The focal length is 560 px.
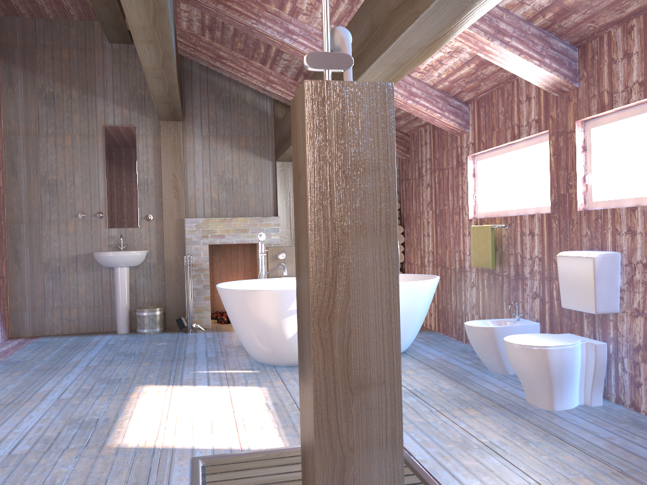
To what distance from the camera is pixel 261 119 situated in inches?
274

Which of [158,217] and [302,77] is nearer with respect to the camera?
[302,77]

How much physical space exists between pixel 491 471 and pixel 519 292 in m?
2.15

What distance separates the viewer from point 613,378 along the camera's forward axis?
11.0 feet

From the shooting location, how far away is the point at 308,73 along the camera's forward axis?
19.5 feet

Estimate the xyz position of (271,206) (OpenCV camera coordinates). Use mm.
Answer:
(-650, -445, 6987)

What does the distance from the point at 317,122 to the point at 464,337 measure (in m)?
4.22

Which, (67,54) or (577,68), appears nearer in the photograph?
(577,68)

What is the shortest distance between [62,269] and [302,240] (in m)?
5.67

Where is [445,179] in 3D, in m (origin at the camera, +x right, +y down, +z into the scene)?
(1.23, -0.64, 5.63)

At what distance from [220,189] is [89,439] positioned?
4222mm

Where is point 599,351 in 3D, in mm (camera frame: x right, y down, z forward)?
(1599, 632, 3249)

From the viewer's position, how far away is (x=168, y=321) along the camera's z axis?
6633 millimetres

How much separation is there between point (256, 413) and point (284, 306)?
1095 millimetres

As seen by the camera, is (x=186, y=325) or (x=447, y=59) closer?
(x=447, y=59)

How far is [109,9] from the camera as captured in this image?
18.4ft

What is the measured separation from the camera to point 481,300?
497cm

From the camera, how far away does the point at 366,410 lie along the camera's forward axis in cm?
156

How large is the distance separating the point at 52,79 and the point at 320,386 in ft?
20.4

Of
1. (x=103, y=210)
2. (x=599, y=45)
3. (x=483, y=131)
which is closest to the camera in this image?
(x=599, y=45)

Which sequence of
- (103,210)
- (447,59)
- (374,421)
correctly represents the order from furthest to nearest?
(103,210)
(447,59)
(374,421)

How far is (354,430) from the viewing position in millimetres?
1557

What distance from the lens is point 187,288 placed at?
6.56m
